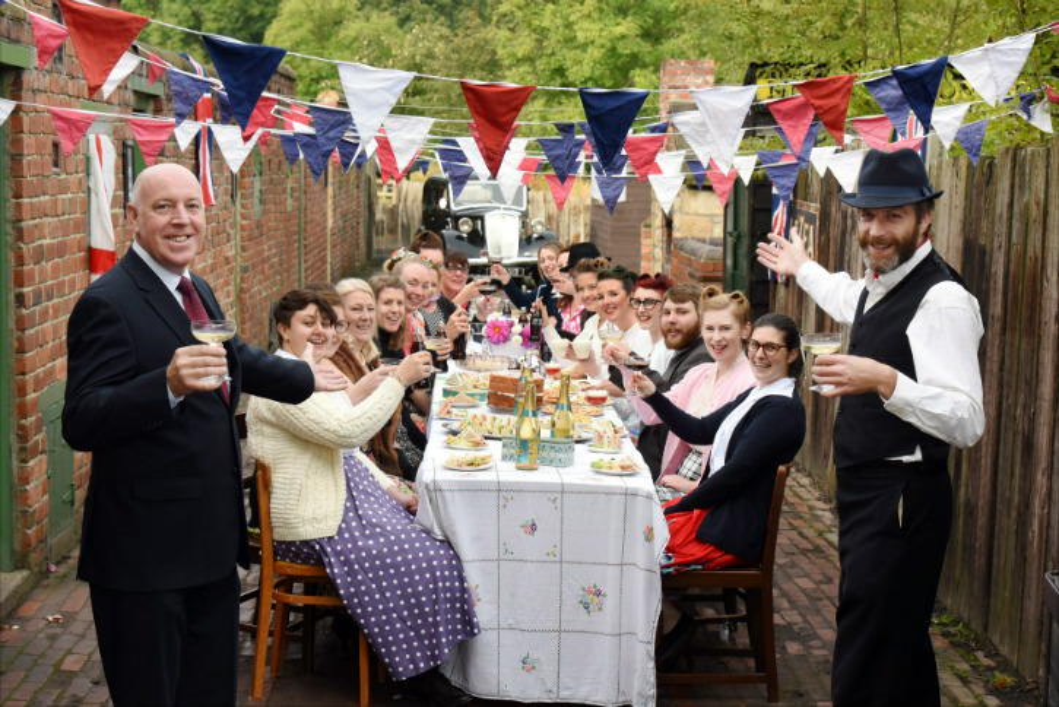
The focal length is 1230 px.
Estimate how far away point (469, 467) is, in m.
5.184
